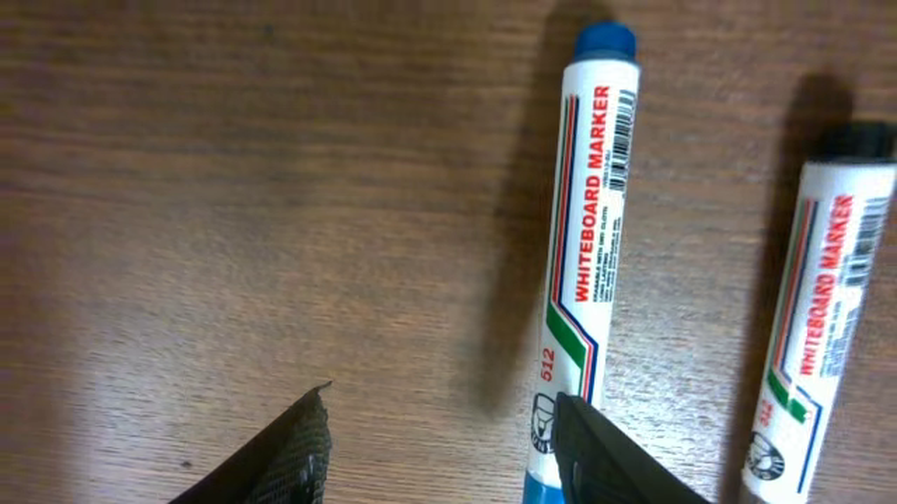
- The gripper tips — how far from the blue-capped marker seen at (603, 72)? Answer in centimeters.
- Something like 8.0cm.
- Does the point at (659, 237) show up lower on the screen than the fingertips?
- No.
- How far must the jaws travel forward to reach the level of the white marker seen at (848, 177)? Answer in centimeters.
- Roughly 2.4cm ahead of the tips.
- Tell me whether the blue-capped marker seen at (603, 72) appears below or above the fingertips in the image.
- In the image, the blue-capped marker seen at (603, 72) is above the fingertips.
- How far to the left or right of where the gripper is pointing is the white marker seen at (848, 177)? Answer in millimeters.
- Something like 87mm right.
